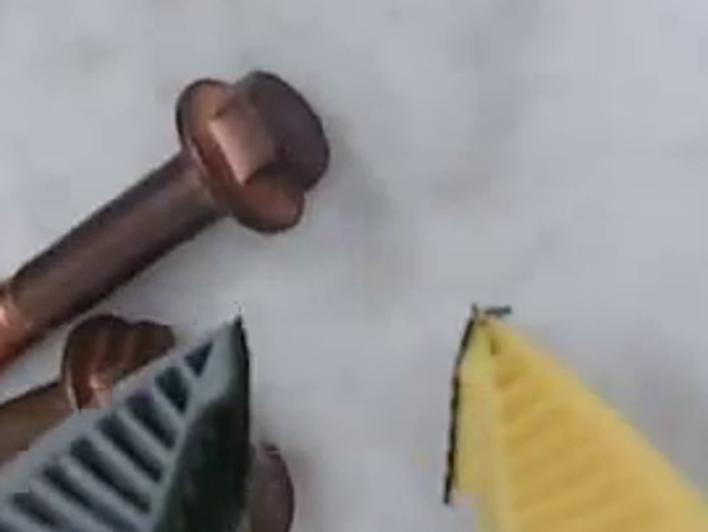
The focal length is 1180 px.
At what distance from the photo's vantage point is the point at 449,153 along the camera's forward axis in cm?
15.8

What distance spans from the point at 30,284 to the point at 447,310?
5.7cm

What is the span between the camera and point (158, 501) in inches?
4.07

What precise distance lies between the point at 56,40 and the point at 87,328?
0.133ft

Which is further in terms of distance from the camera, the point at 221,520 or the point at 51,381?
the point at 51,381

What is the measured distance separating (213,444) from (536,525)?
3.3cm

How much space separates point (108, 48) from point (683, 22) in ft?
0.250

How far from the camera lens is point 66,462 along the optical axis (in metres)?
0.108

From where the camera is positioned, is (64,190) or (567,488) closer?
(567,488)

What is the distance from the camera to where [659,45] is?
0.487ft

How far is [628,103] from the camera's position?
15.1cm

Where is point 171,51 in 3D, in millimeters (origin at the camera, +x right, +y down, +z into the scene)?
(-25, -29, 159)

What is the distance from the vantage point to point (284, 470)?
0.572 ft

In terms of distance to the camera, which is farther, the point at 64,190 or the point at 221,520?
the point at 64,190

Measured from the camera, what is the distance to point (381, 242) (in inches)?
6.40

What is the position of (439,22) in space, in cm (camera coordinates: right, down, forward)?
(1.1, -3.2, 15.3)

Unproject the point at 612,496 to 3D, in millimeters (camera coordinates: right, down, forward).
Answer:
(22, 20, 106)

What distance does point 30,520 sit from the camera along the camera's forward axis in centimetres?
10.1

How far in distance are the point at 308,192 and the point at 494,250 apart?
2.6 cm

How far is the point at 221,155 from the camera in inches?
5.73

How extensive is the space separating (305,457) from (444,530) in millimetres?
22
